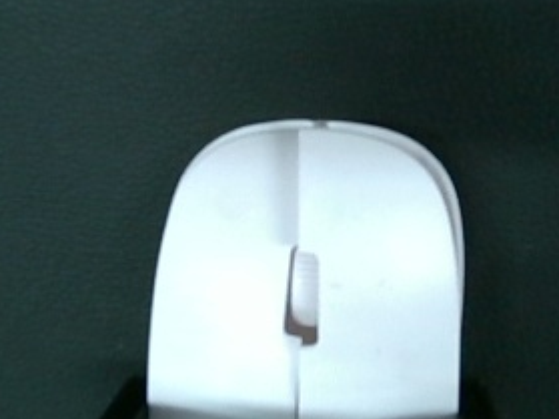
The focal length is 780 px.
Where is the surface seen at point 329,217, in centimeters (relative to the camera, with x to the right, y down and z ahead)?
(0.9, 0.1, 13.3)

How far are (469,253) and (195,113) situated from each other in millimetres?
61

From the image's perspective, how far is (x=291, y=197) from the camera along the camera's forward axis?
0.438ft

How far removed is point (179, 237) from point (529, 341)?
0.240ft

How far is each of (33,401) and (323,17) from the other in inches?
4.04

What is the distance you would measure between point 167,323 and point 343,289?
31 mm

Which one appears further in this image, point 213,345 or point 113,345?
point 113,345

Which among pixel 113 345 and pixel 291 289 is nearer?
pixel 291 289

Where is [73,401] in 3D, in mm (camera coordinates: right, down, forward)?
(-43, 41, 173)

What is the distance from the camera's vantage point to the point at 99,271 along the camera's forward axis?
16.5 cm

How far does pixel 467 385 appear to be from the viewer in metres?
0.156

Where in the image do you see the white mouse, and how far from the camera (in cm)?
(303, 365), 13.6 cm

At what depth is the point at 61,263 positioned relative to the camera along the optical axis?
0.166 meters

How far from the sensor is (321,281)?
5.27 inches

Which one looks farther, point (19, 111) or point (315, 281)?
point (19, 111)

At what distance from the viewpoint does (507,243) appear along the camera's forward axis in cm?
15.1

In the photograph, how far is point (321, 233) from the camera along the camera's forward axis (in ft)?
0.437

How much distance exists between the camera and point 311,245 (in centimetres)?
13.4
